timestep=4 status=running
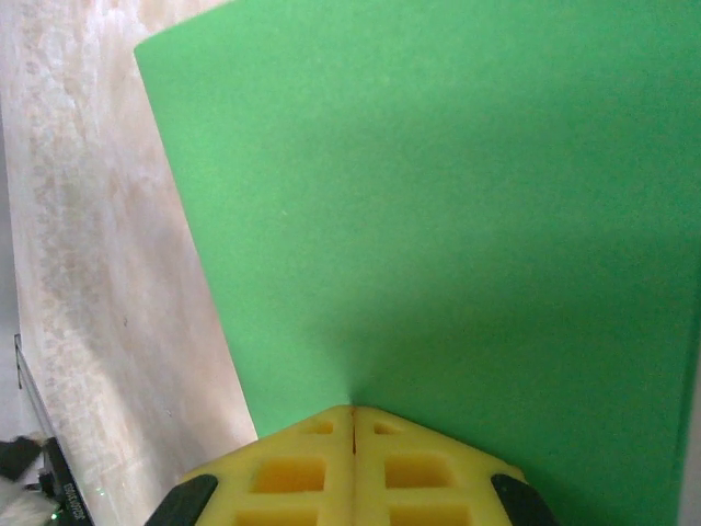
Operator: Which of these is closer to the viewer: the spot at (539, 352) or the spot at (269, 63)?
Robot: The spot at (539, 352).
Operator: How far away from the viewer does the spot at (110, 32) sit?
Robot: 19.0cm.
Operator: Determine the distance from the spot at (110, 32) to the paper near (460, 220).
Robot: 20.0cm.
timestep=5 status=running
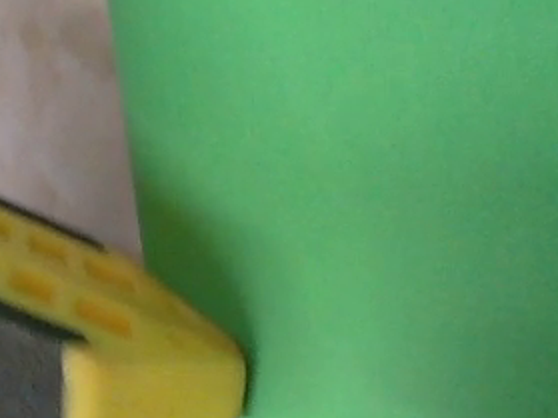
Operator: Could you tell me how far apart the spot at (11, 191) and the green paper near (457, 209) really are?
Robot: 11.6cm.
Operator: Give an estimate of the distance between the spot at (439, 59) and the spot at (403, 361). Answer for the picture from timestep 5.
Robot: 4.3cm.
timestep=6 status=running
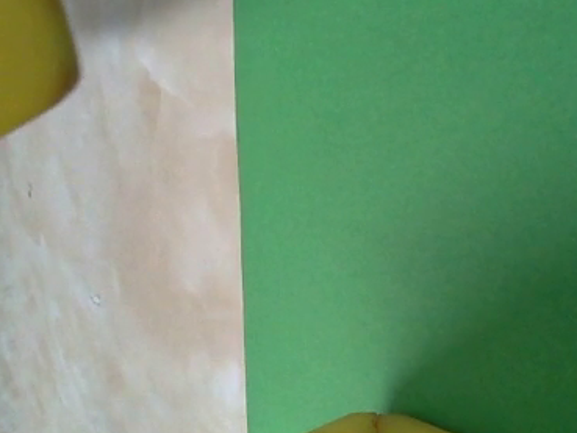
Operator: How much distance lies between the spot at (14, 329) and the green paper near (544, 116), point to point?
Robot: 25.1cm.
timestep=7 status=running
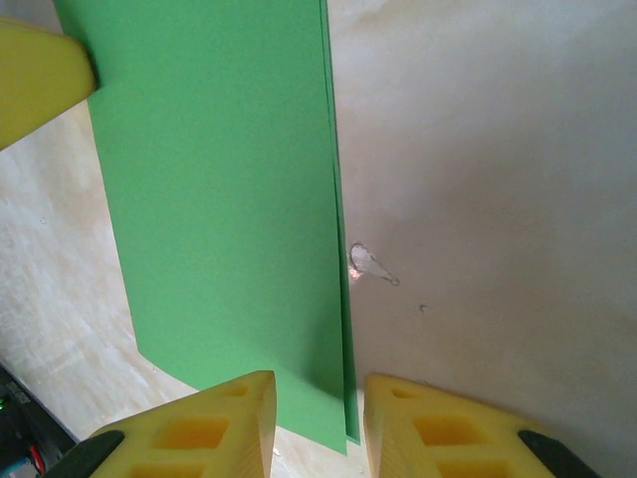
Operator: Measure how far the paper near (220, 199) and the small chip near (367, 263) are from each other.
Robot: 4.5cm.
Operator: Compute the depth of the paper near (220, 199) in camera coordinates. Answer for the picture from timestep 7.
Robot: 10.3cm.
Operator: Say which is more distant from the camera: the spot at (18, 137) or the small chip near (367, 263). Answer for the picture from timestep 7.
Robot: The spot at (18, 137).
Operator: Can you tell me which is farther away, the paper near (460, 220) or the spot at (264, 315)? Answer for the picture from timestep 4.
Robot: The spot at (264, 315).
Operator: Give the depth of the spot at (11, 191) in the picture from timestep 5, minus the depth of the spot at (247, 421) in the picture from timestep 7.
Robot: 11.9cm.
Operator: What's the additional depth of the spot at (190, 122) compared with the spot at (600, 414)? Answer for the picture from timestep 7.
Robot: 3.8cm.
